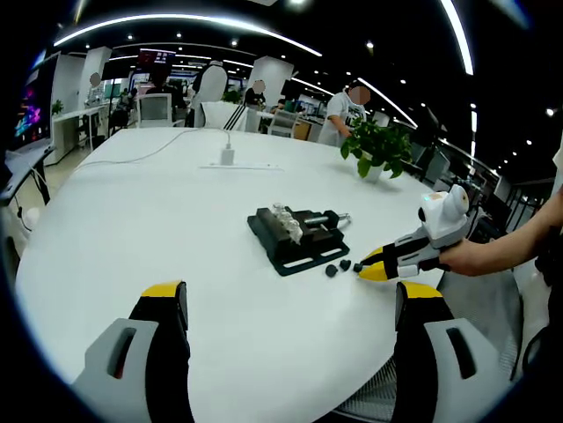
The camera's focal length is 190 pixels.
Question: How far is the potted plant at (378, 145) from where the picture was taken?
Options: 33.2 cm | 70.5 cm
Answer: 70.5 cm

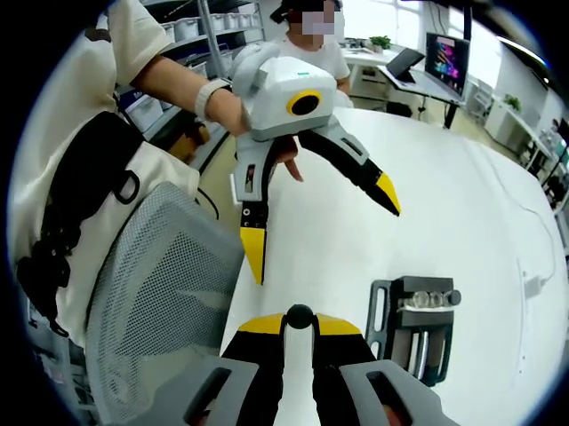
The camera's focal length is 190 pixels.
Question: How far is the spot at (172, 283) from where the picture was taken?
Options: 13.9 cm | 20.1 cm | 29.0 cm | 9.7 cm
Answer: 20.1 cm

